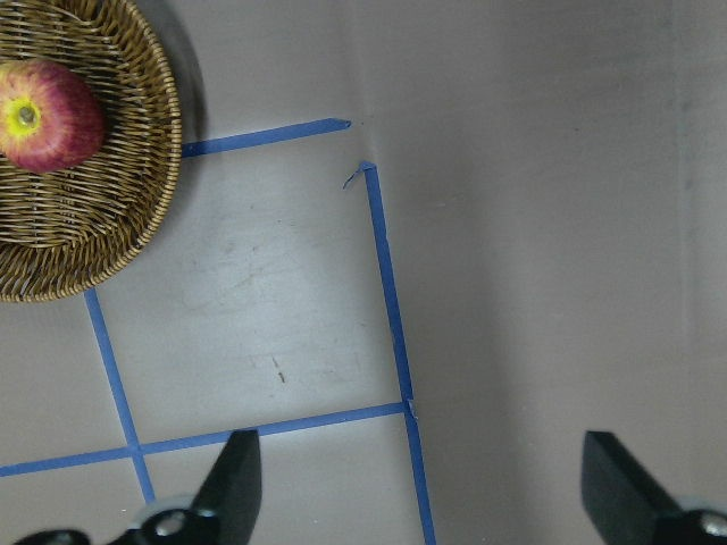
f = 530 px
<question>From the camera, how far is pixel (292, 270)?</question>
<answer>0.419 metres</answer>
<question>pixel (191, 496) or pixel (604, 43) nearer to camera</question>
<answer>Pixel (604, 43)</answer>
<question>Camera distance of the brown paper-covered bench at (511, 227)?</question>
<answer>0.413 metres</answer>
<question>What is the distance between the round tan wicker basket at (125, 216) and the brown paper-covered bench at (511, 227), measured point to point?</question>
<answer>0.294 metres</answer>
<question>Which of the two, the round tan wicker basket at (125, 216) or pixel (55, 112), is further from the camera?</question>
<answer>The round tan wicker basket at (125, 216)</answer>
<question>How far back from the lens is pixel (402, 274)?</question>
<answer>0.421 metres</answer>
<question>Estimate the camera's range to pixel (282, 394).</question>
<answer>0.444 metres</answer>
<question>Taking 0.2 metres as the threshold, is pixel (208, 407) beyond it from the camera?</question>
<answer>Yes</answer>
